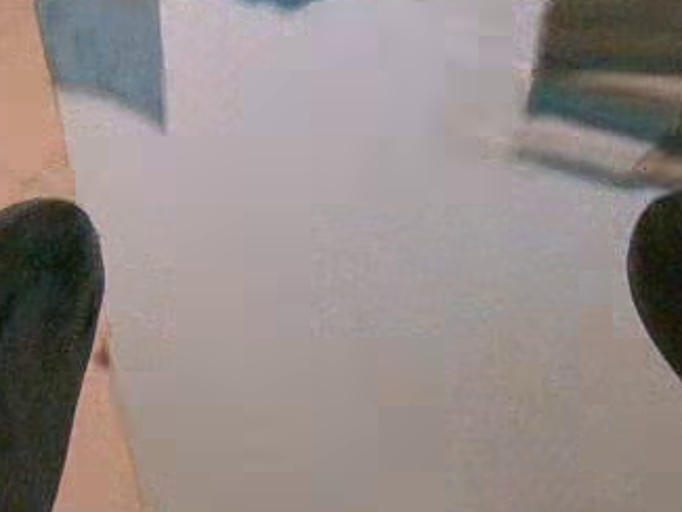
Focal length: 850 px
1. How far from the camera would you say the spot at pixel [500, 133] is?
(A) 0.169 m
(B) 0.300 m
(B)
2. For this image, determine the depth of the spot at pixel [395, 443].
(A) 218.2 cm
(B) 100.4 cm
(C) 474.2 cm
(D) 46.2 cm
(D)
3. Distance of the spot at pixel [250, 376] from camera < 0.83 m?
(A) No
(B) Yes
(B)
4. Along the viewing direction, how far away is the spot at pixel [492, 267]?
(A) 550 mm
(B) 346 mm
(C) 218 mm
(B)
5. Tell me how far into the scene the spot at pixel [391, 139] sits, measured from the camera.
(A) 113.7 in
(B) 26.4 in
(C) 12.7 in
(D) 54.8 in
(C)
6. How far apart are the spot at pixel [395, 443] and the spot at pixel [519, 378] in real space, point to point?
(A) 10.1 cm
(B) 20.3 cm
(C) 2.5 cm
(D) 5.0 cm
(A)
